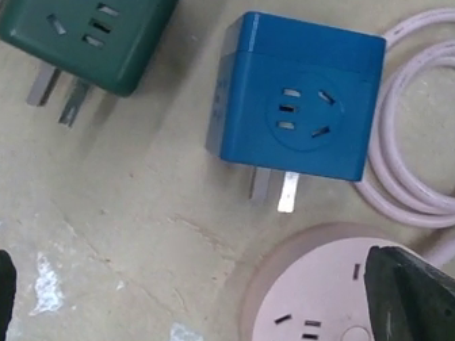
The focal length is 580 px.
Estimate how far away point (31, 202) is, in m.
0.272
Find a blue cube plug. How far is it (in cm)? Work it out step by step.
Pixel: (302, 68)
Edges: (282, 170), (309, 23)
Span in pixels = sqrt((309 - 282)^2 + (170 - 23)^2) = 149 px
Physical span ≈ 5.7 cm
Distance from the camera = focal length * physical span / span in pixels = 580 * 5.7 / 149 = 22.2 cm
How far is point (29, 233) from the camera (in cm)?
27.3
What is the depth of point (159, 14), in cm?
21.8
